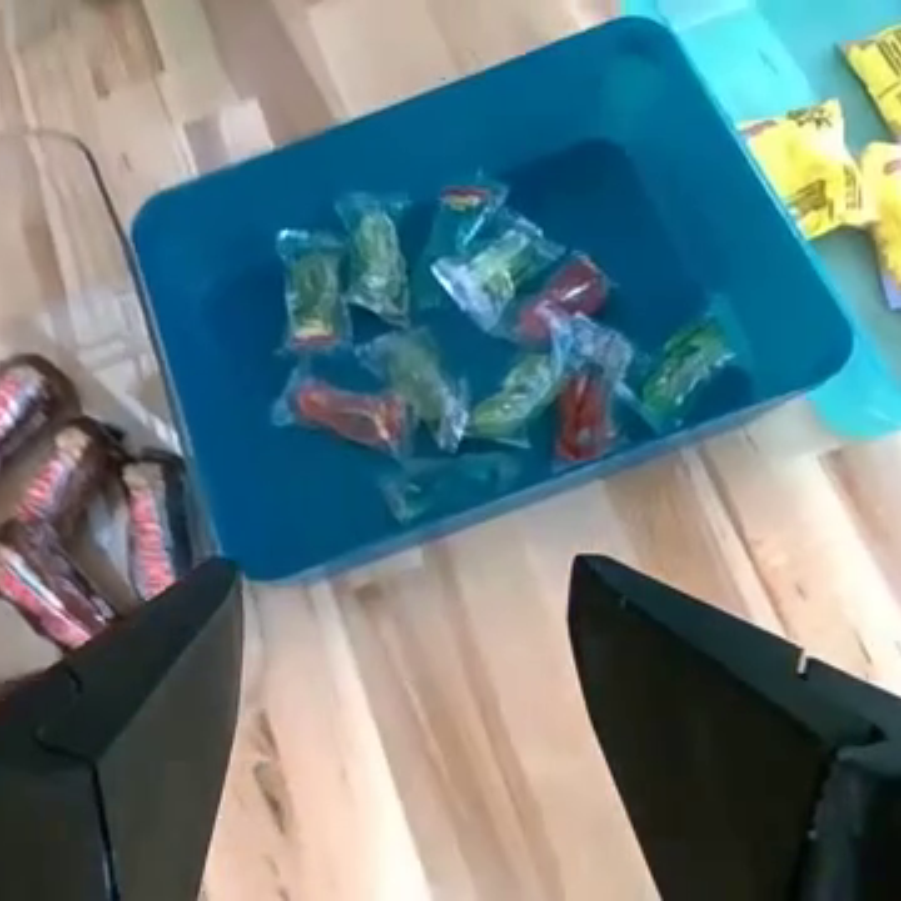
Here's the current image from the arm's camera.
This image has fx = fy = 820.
- Moving sideways at a steady speed, the red-brown candy bar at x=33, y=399 would exit the picture slowest by heading which way, right or left?
- right
- Are both of these false from the camera's view: 'the red-brown candy bar is right of the gripper' and 'the gripper is left of the red-brown candy bar'?
- yes
